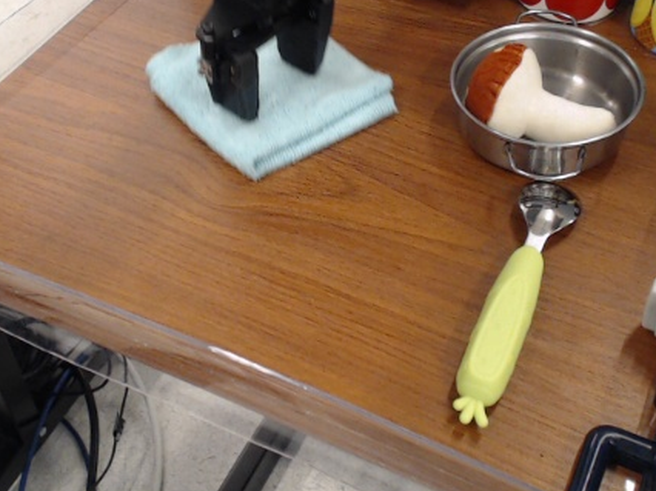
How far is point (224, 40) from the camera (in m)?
0.47
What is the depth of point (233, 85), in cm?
48.0
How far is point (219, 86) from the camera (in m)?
0.50
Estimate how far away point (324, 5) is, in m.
0.51
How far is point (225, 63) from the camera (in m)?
0.47
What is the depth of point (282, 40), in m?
0.54
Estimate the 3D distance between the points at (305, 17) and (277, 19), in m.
0.03
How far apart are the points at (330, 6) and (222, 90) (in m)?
0.07
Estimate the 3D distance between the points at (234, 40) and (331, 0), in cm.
7.0
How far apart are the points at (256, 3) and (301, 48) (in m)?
0.07
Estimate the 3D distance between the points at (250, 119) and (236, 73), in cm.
3.8
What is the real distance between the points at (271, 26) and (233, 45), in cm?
3.2
